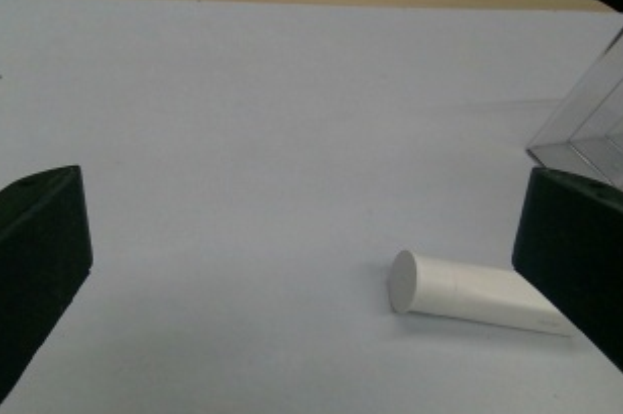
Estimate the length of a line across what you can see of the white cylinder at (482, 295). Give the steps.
Physical size: about 2.4 cm
Endpoints: (479, 322), (486, 268)
Size in the image = sqrt((486 - 479)^2 + (322 - 268)^2) = 54 px
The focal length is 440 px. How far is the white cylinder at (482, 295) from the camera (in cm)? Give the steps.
Distance = focal length * physical size / size in the image = 440 * 2.4 / 54 = 19.6 cm
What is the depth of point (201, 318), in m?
0.181
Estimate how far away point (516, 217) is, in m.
0.258
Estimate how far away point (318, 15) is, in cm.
38.8
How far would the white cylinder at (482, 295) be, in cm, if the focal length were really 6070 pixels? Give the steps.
Distance = focal length * physical size / size in the image = 6070 * 2.4 / 54 = 269.8 cm
